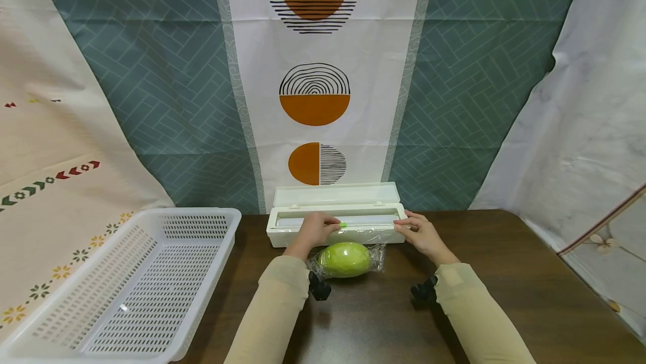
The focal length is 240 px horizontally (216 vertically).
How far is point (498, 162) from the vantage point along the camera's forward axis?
1.991 ft

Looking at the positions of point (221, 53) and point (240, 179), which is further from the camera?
point (240, 179)

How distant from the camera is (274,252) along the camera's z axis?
23.85 inches

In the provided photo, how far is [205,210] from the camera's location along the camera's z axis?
58.9 cm

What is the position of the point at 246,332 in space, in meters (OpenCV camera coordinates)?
(-0.105, 0.221, 0.317)

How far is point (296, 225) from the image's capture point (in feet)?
1.933

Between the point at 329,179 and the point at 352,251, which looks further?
the point at 329,179

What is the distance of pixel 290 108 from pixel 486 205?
61.8 centimetres

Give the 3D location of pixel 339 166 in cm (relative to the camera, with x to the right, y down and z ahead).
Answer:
(3.4, -4.8, 63.2)

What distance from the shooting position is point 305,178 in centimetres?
66.8

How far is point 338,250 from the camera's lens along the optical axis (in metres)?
0.504

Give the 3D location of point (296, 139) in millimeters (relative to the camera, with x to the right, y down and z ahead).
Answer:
(-72, -117, 586)

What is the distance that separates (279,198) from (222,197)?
18.0 cm

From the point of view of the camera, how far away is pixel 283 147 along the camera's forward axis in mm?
603

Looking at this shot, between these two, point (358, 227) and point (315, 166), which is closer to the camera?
point (358, 227)

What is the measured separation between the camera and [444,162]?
0.615 meters

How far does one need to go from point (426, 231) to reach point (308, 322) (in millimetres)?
310

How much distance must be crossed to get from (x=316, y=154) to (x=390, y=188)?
22.5cm

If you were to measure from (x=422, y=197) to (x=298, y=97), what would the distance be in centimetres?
45.7

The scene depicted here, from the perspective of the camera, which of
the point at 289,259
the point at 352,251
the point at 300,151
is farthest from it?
the point at 300,151

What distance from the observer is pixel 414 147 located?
23.52 inches

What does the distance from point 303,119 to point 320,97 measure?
6.7 centimetres

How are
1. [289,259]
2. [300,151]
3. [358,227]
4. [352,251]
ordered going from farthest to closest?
[300,151], [358,227], [352,251], [289,259]
